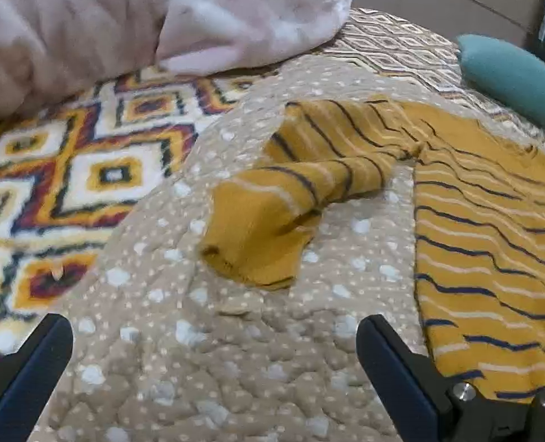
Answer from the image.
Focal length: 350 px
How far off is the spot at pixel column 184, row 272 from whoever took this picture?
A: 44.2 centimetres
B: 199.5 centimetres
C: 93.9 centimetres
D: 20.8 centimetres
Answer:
D
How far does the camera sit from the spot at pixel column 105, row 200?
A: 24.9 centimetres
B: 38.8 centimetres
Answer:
A
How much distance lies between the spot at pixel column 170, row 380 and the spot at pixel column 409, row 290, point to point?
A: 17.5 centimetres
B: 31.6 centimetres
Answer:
A
